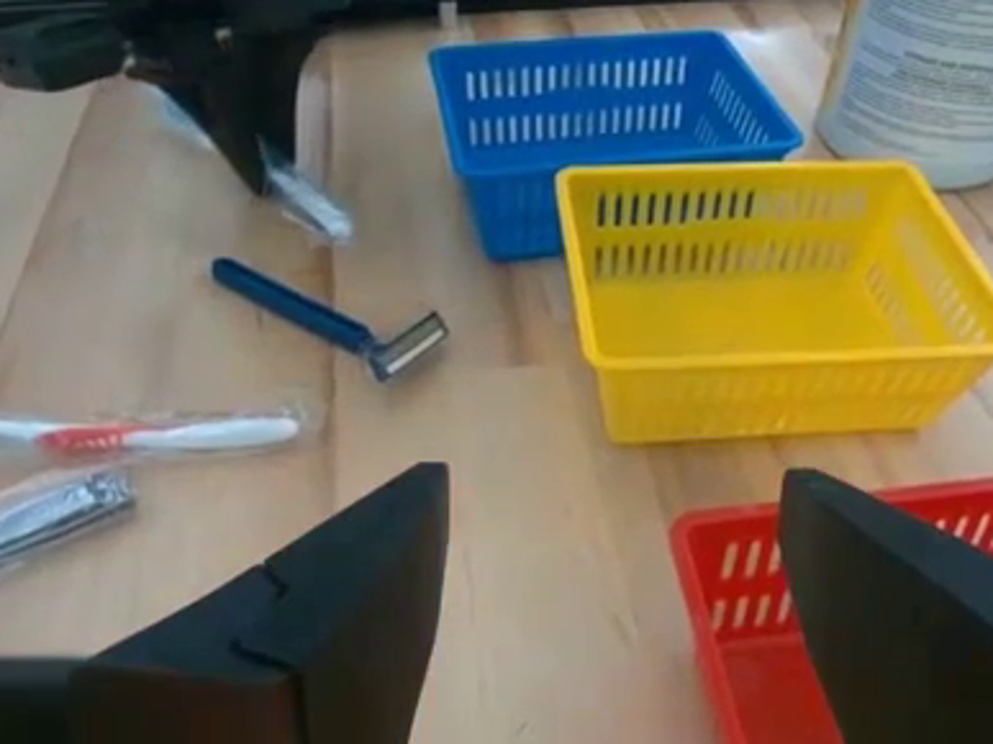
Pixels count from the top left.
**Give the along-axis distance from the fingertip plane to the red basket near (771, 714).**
93 millimeters

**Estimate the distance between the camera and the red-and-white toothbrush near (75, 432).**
303 millimeters

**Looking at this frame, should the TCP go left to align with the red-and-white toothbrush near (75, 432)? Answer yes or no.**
yes

